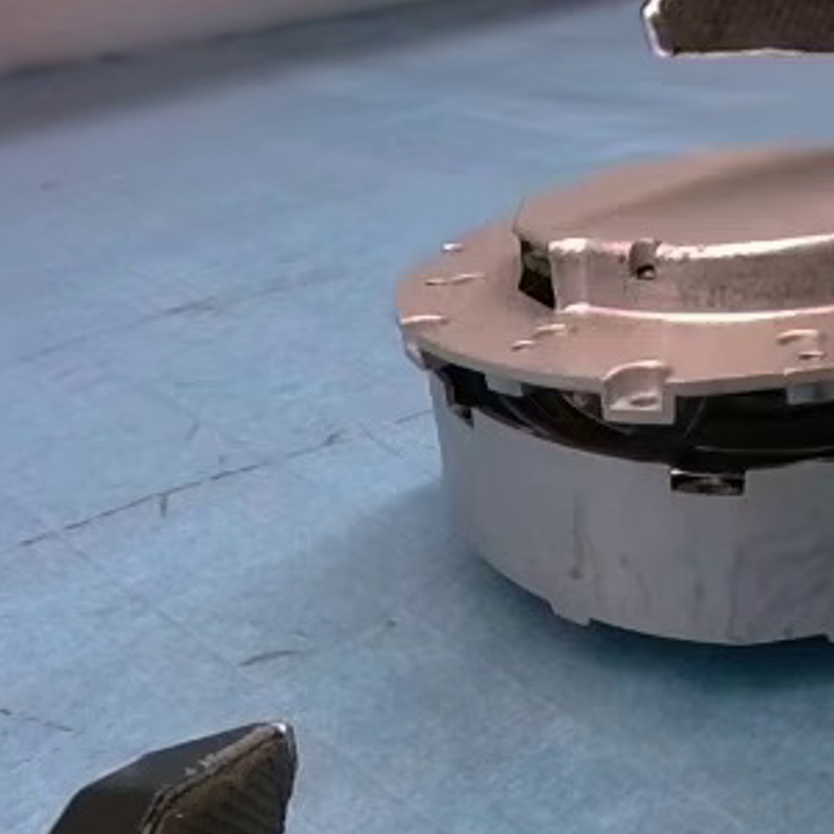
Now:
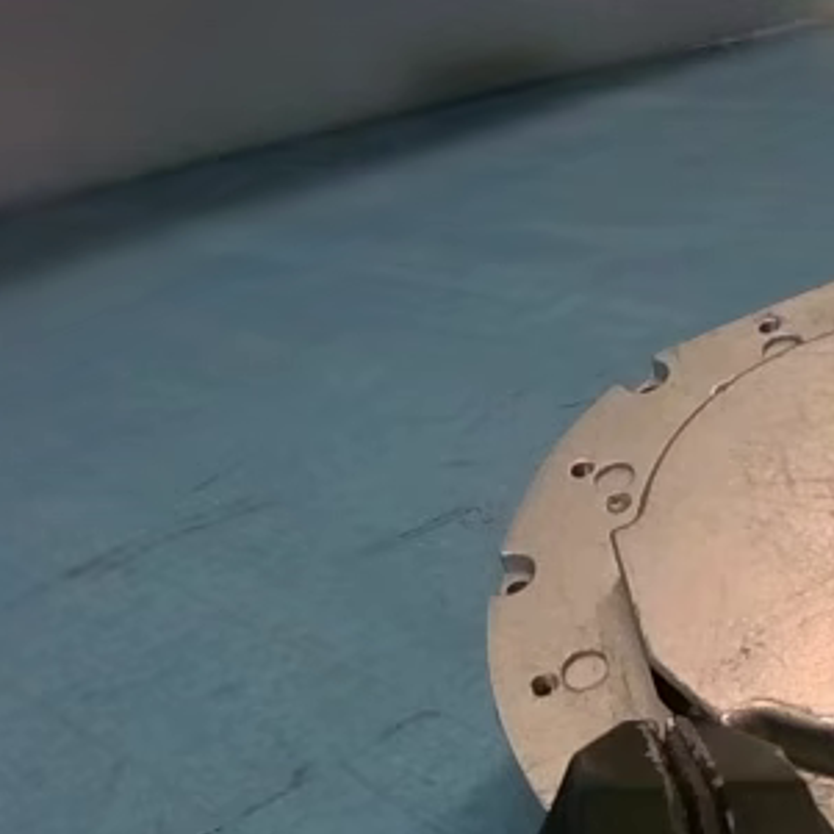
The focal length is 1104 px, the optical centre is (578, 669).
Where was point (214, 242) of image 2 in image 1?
[323, 89]
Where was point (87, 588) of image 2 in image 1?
[185, 321]
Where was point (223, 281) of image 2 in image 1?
[325, 119]
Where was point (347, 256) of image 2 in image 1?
[438, 105]
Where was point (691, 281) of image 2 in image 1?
[732, 136]
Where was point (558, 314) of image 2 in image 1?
[610, 156]
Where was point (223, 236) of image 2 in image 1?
[331, 85]
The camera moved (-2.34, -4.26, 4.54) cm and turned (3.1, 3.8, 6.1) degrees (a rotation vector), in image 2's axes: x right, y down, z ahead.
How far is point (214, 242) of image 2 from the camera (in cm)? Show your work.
Same point in image 1: (323, 89)
Lens distortion: too large to triangulate
Depth ≈ 41.8 cm
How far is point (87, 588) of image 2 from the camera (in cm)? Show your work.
Same point in image 1: (185, 321)
Lens distortion: small
Without the rotation = (185, 321) rotated by (-3.1, -3.8, -6.1) degrees = (75, 425)
Shift in y = 425 − 588 = -163 px
Pixels from centre = 425 − 669 = -244 px
Depth = (focal length × move down − pixels from centre × move ahead) / shift = (1104 × (-4.26) − (-244) × 4.54) / (-163) = (-4703.04 − (-1107.76)) / (-163) = -3595.28 / (-163) = 22.1 cm
